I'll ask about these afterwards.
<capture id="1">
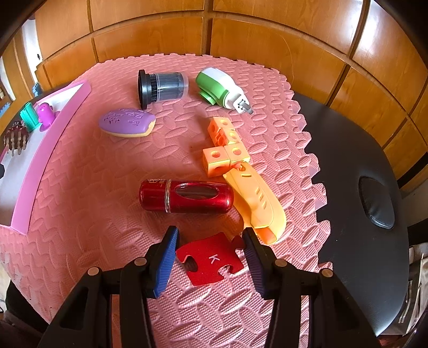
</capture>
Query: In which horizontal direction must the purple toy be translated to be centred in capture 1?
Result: Right
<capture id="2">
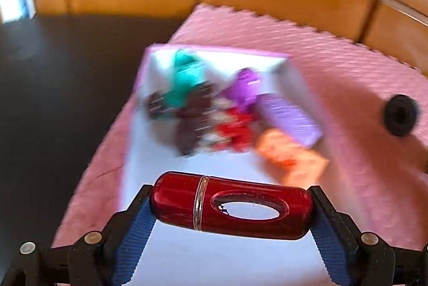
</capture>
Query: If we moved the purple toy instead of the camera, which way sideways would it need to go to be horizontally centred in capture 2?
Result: Left
